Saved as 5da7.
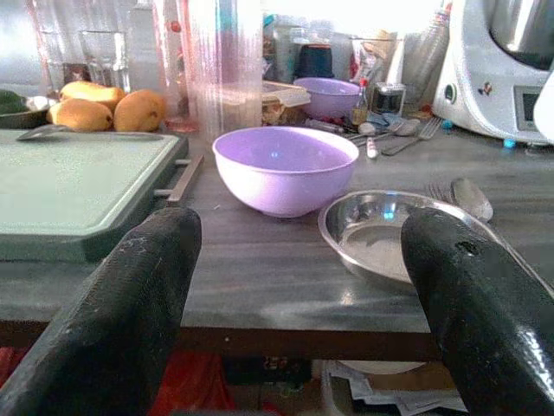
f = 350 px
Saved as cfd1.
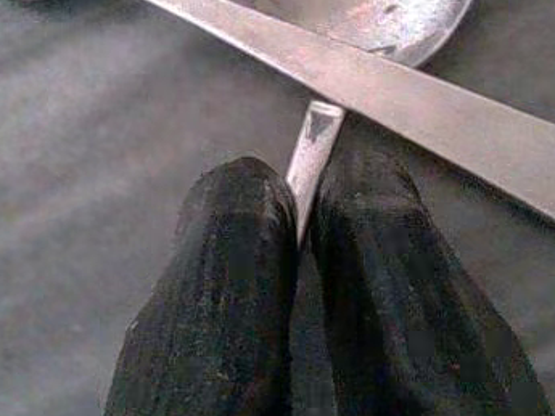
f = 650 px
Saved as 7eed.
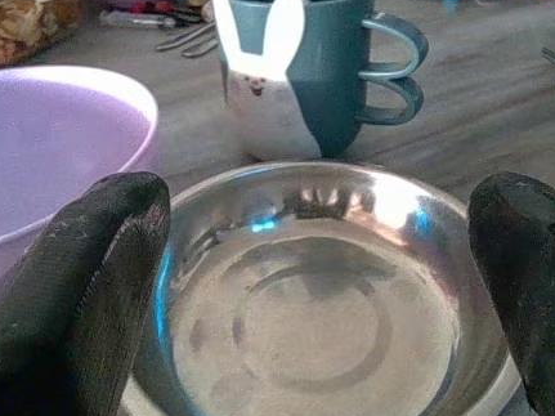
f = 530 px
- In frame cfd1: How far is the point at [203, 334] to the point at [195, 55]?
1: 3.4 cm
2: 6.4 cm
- 2
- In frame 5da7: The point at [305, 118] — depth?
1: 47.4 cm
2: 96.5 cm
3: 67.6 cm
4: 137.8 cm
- 3
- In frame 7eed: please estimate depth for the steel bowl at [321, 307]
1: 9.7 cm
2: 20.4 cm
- 2
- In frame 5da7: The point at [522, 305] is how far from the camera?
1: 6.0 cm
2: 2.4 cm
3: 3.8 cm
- 1
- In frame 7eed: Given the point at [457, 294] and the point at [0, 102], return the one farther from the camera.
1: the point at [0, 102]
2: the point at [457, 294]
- 1
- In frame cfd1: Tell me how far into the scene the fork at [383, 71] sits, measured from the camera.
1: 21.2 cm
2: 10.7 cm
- 2
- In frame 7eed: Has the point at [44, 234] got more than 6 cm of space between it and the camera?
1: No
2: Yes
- 2
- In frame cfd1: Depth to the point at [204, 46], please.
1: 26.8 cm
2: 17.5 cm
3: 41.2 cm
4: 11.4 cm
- 4
